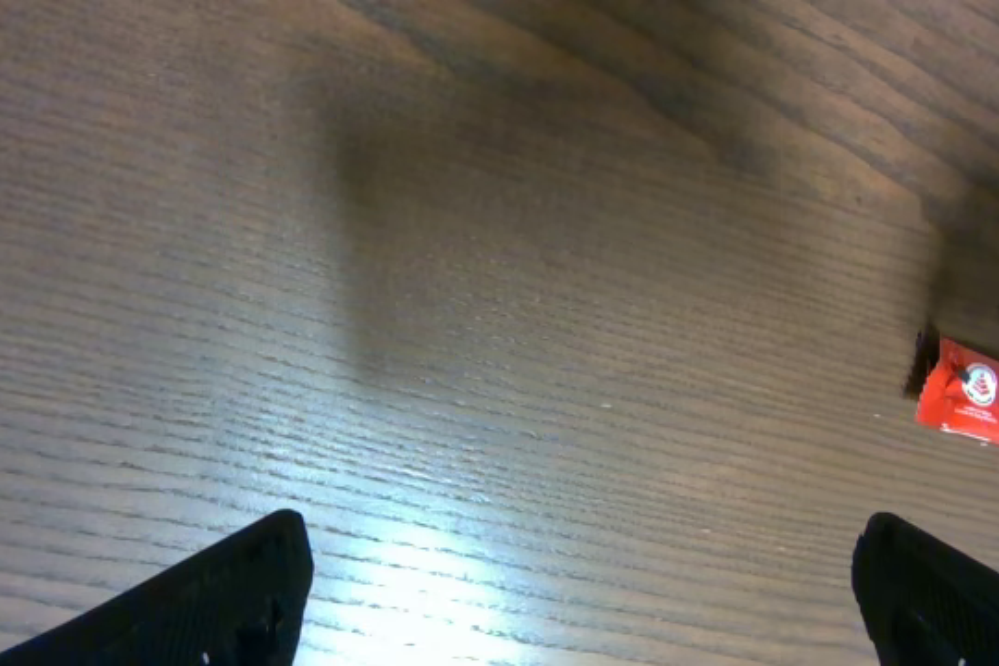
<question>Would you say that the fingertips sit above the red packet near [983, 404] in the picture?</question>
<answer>No.</answer>
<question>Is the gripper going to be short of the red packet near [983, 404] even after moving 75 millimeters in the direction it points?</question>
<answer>Yes.</answer>
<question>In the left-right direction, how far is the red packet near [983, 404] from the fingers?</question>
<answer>Right by 149 millimeters.</answer>
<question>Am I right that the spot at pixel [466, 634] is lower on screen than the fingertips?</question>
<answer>Yes.</answer>
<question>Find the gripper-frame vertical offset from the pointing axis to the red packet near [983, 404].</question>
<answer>Down by 47 millimeters.</answer>
